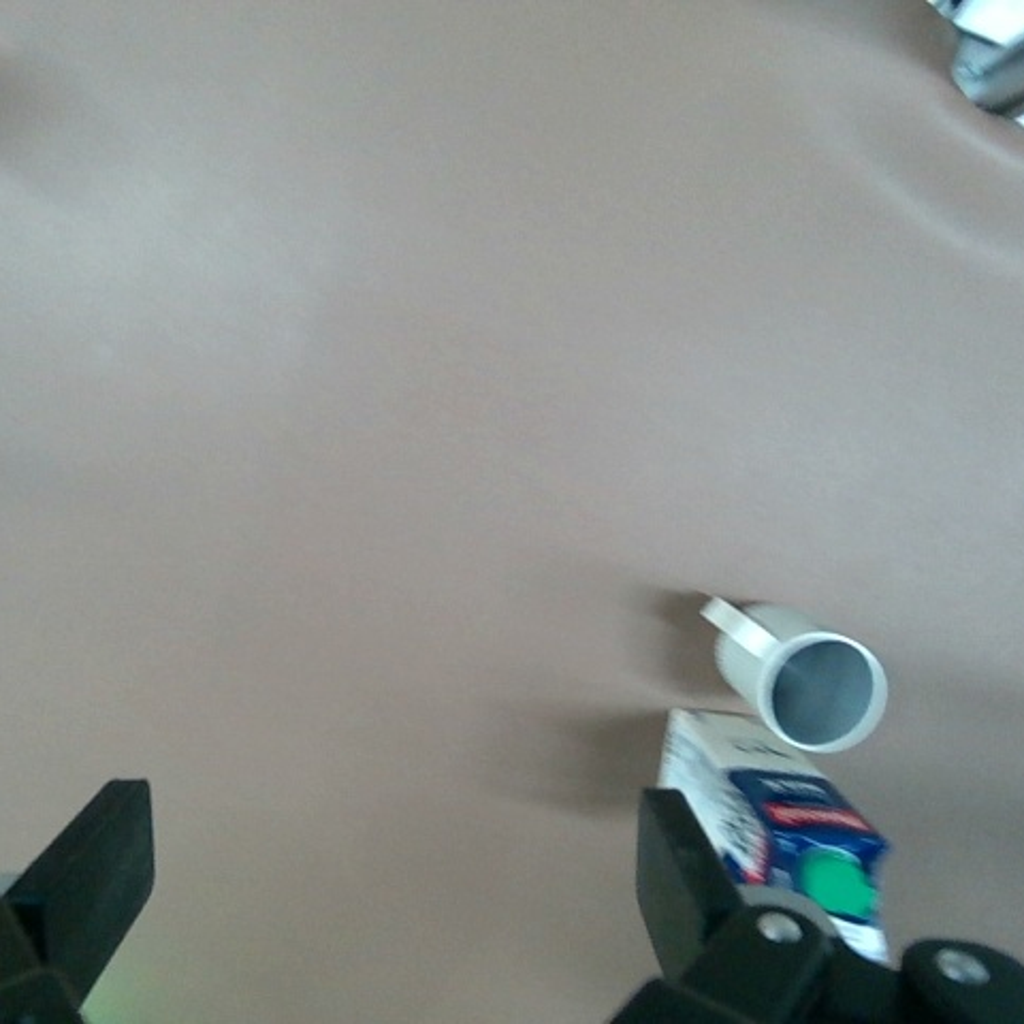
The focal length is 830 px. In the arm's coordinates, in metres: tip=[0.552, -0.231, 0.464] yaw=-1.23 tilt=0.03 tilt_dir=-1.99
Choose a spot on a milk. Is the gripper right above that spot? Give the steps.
Milk: pixel (798, 833)
Spot straight below the gripper: (420, 534)
Error right in the image ≈ 0.212 m
Error up in the image ≈ -0.152 m
Image right, in the arm's axes = (cos(yaw), sin(yaw)) = (cos(-1.23), sin(-1.23)) = (0.334, -0.942)
Image up, in the arm's axes = (-sin(yaw), cos(yaw)) = (0.942, 0.334)
Move = error right × image right + error up × image up = 0.212 × (0.334, -0.942) + (-0.152) × (0.942, 0.334) = (-0.072, -0.250) m
New position = tip + move = (0.552, -0.231) + (-0.072, -0.250) = (0.480, -0.481) m
Distance to move = √((-0.072)² + (-0.250)²) = 0.260 m
Lined up (within 0.02 m)? 0.260 ≥ 0.02, so no
